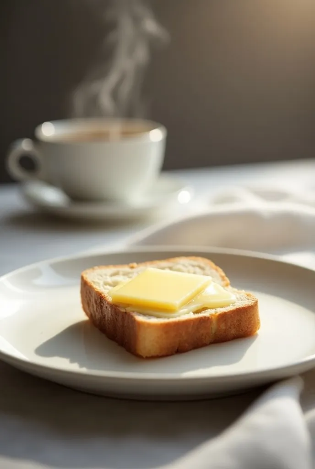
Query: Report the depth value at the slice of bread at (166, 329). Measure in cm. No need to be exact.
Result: About 55 cm from the camera.
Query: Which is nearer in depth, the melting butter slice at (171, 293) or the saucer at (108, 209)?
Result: The melting butter slice is closer.
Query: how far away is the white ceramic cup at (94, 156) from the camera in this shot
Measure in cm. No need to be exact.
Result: Maybe 92 cm.
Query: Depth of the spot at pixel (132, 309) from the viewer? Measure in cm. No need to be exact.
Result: 57 cm, roughly.
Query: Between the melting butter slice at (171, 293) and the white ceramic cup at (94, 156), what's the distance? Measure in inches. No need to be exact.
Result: Close to 14 in.
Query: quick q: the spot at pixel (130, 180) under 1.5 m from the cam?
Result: yes
